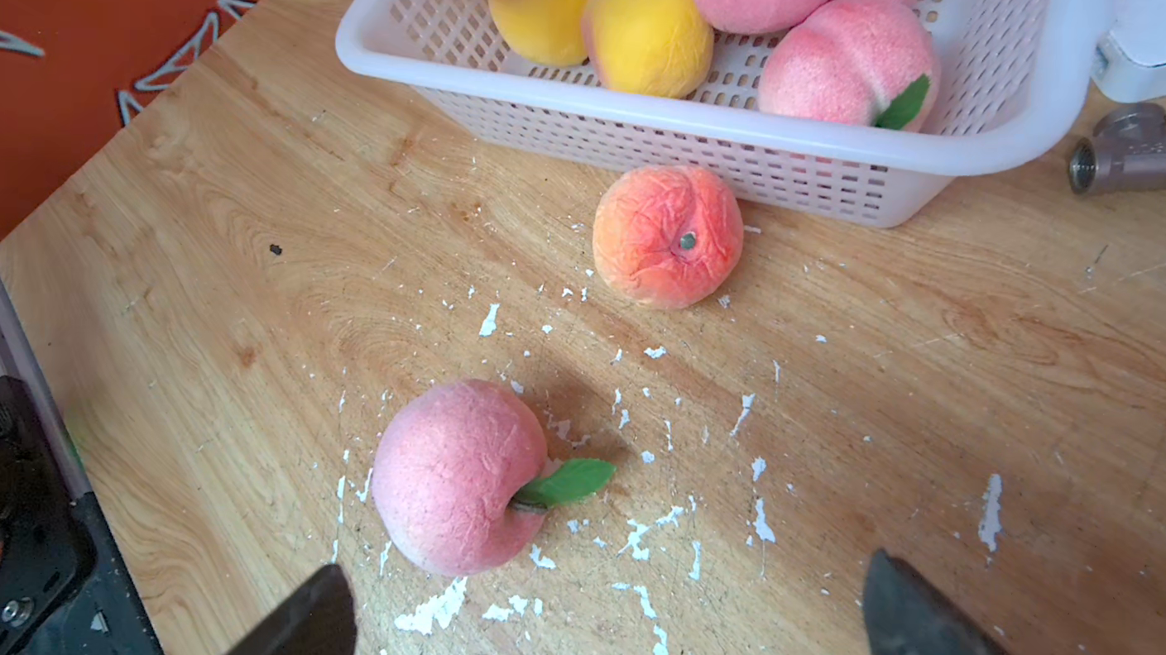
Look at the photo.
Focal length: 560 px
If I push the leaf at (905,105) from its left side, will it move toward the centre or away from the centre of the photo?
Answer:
Away from the centre
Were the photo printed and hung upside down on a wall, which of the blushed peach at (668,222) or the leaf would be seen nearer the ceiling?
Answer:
The blushed peach
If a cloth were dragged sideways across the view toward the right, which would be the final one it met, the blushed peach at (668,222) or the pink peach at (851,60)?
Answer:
The pink peach
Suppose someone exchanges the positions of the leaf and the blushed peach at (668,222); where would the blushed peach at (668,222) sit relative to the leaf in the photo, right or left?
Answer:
Right
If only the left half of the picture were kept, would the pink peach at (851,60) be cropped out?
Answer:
Yes
